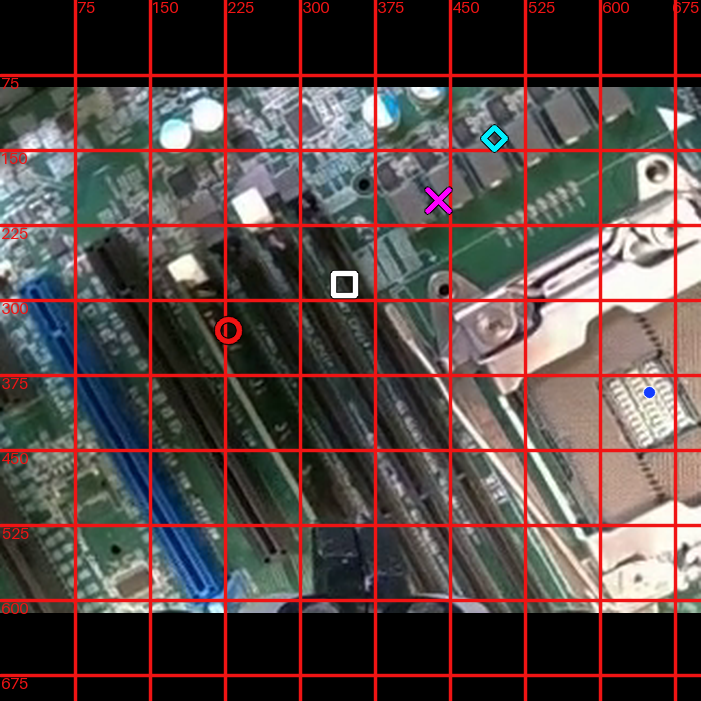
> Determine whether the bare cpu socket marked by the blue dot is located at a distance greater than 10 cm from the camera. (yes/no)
Yes
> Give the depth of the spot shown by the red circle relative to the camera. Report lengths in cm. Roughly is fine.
The spot shown by the red circle sits about 20 cm away.
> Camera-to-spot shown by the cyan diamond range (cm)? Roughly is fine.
About 20 cm.
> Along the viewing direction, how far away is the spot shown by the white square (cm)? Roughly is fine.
21 cm from the camera.
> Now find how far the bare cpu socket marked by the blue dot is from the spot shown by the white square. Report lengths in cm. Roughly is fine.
They're about 8 cm apart.
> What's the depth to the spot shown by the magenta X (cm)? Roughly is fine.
Maybe 21 cm.
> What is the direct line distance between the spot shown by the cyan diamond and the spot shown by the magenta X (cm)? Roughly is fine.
About 2 cm.
